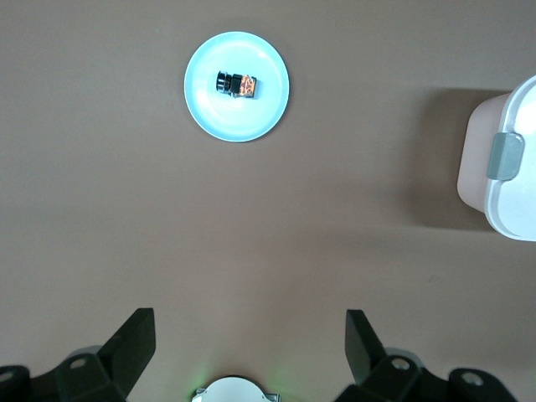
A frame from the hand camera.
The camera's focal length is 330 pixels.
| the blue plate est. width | 7.3 inches |
